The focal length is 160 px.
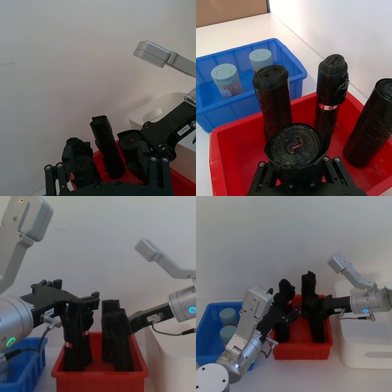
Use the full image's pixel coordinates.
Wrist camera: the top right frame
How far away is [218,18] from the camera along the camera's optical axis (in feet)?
2.171

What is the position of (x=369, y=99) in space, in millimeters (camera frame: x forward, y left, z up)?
(187, -88, -2)

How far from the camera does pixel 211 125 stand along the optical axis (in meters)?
0.308

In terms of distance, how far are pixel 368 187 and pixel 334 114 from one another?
0.126 m

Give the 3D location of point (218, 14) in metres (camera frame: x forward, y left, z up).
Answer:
(0.652, 0.307, 0.341)

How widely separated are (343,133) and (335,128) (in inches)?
0.72

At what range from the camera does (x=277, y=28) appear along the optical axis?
62.5cm

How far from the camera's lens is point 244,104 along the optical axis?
310 mm

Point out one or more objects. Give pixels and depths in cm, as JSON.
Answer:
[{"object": "tilted black roll", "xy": [293, 147], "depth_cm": 12.8}]

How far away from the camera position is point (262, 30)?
618 millimetres

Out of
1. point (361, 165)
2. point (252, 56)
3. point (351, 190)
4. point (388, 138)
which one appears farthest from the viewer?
point (252, 56)

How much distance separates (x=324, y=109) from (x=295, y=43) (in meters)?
0.364

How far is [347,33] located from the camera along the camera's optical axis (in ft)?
1.179

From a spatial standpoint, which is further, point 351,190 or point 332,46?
point 332,46

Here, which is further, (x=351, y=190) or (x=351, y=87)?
(x=351, y=87)

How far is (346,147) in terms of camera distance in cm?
27.6

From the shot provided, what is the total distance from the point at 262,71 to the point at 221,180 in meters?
0.143

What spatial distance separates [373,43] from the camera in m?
0.310
